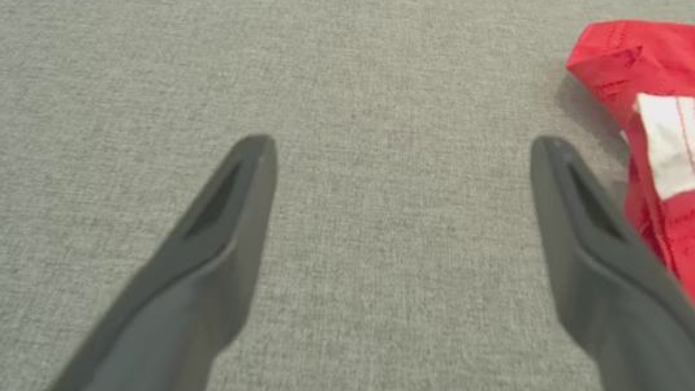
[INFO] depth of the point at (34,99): 24.3 cm
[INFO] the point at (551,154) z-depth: 9.7 cm
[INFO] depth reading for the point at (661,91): 22.1 cm
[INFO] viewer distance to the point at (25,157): 22.2 cm
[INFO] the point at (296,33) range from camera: 28.8 cm
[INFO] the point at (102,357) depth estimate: 7.0 cm
